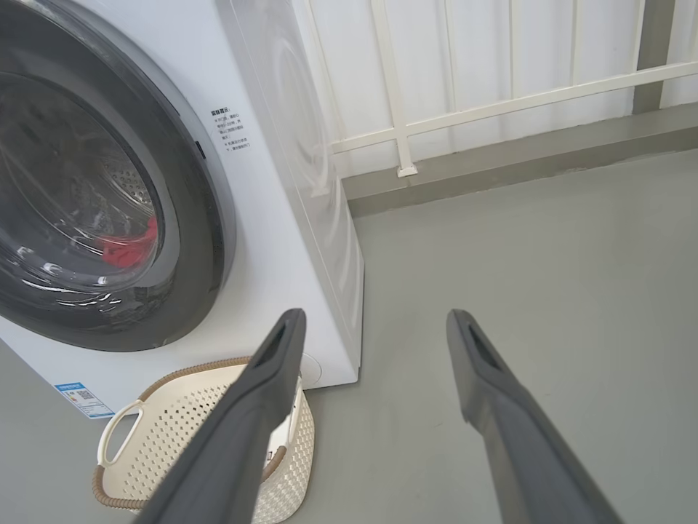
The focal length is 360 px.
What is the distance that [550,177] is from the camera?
124.1 centimetres

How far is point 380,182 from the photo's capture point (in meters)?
1.415

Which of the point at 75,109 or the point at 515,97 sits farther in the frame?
the point at 515,97

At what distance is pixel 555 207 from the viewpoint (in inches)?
41.69

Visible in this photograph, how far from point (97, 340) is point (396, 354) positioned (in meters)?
0.526

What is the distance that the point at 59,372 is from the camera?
0.681 meters

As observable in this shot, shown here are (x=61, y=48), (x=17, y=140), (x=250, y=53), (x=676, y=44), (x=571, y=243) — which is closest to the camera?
(x=61, y=48)

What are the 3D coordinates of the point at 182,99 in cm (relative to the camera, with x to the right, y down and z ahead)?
(-18.6, -18.0, 41.7)

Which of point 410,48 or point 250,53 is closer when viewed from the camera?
point 250,53

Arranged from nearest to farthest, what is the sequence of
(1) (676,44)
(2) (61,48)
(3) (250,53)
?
(2) (61,48)
(3) (250,53)
(1) (676,44)

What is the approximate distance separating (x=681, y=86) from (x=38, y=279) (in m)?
1.972

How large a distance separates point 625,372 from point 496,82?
1081 millimetres

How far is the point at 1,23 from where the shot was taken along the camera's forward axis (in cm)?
35.7

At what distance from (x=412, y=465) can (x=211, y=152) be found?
0.518 m

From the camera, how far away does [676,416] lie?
470 millimetres

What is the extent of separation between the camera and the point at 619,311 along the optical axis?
66.0cm

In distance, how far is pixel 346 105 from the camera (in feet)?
4.456

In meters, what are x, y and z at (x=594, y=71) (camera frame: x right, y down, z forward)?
(0.835, -0.651, 1.214)

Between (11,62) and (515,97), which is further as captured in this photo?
(515,97)

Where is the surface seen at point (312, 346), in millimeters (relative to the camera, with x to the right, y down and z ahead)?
(-65, 146, 607)

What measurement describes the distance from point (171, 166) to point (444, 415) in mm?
537

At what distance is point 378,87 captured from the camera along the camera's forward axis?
1318 mm

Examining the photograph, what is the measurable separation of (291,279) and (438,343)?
35.7 centimetres
